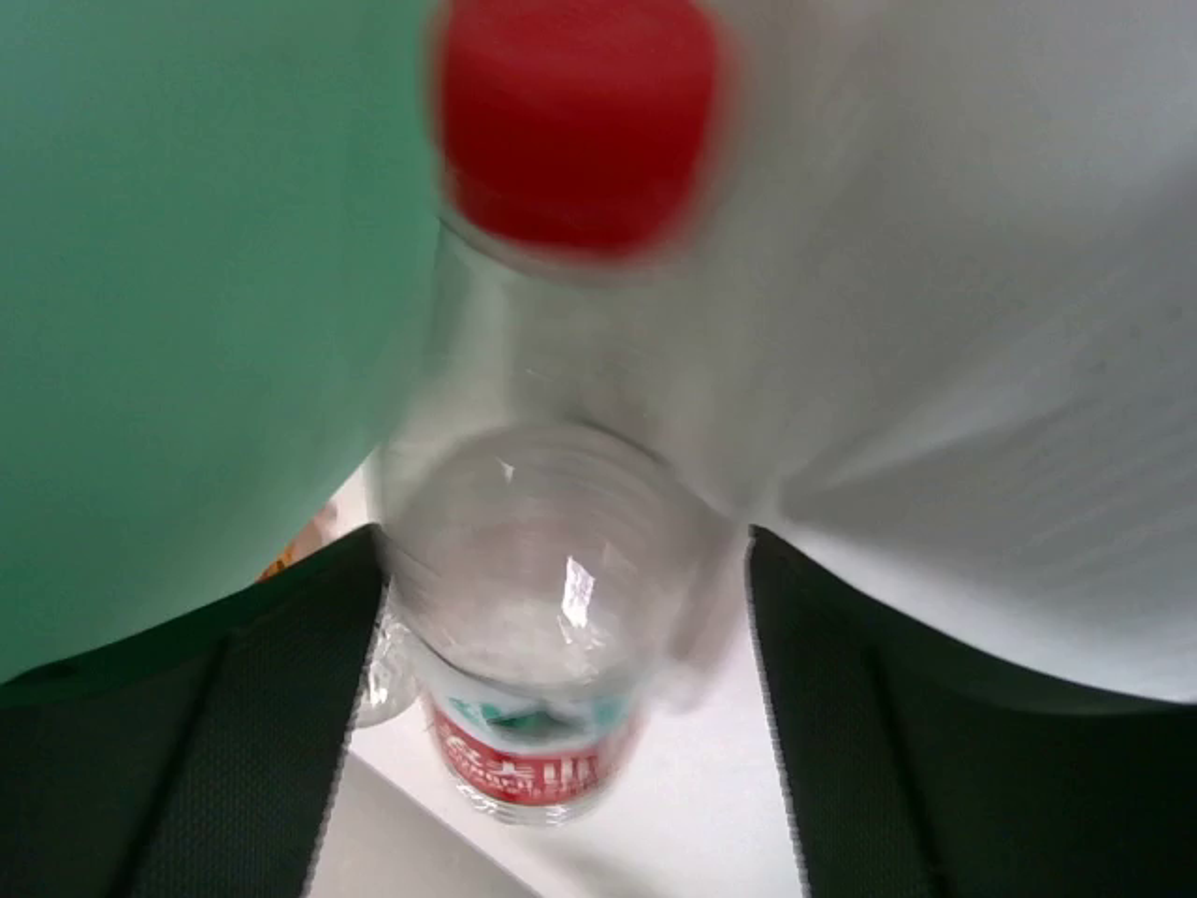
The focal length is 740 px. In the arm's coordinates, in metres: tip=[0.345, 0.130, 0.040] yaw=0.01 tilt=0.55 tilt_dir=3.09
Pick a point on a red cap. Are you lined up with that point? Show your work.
Red cap: pixel (575, 103)
Spot straight below the gripper: (604, 495)
Error right in the image ≈ -0.008 m
Error up in the image ≈ 0.079 m
Image right, in the arm's axes = (cos(yaw), sin(yaw)) = (cos(0.01), sin(0.01)) = (1.000, 0.010)
Image up, in the arm's axes = (-sin(yaw), cos(yaw)) = (-0.010, 1.000)
Move = error right · image right + error up · image up = -0.008 · (1.000, 0.010) + 0.079 · (-0.010, 1.000) = (-0.009, 0.079) m
Goal = tip + move = (0.345, 0.130) + (-0.009, 0.079) = (0.336, 0.209) m
Distance to move = √((-0.009)² + 0.079²) = 0.080 m
Lined up (within 0.02 m)? 0.080 ≥ 0.02, so no
